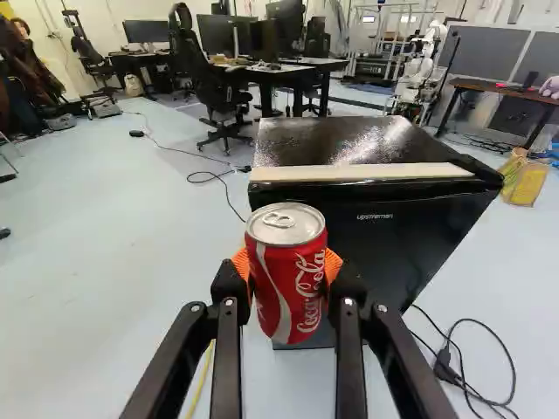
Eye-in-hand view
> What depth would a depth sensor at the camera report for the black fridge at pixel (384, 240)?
0.454 m.
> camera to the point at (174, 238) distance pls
1.350 m.
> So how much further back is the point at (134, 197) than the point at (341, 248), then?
1.231 m.
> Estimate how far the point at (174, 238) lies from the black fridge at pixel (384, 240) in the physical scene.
1.304 m.
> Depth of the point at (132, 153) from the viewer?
2.334 m.
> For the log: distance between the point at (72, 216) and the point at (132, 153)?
1.106 m.
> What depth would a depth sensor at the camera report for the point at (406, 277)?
0.562 m.
